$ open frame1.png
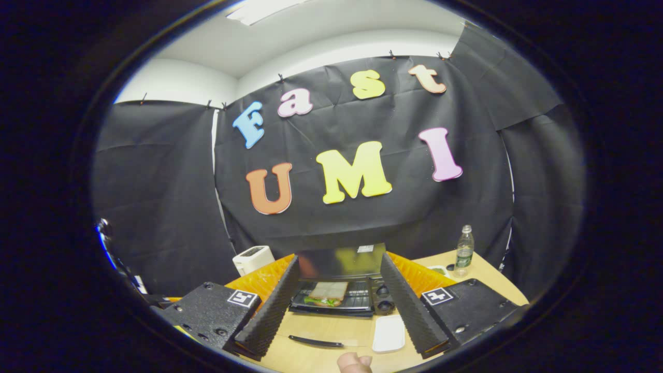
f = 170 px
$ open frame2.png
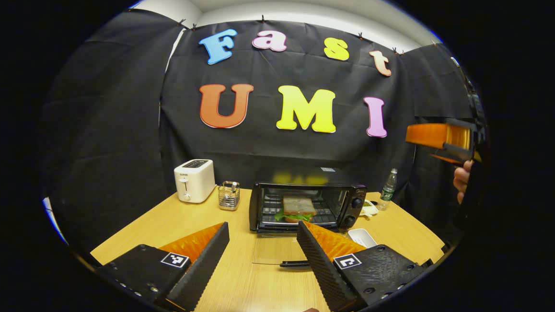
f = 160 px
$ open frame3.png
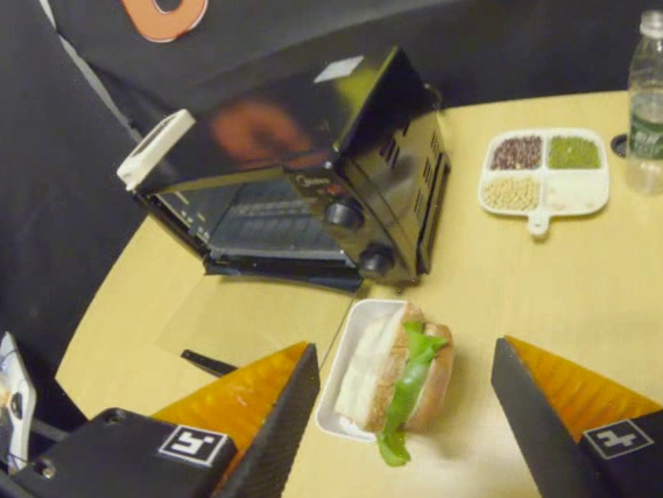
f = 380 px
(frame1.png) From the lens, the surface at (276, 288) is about 8.4cm away.
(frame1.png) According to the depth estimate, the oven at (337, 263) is 47.6cm from the camera.
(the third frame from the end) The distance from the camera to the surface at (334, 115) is 83.8cm.
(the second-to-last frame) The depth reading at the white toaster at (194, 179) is 49.6cm.
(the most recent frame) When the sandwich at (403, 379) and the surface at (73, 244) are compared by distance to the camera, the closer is the sandwich at (403, 379).
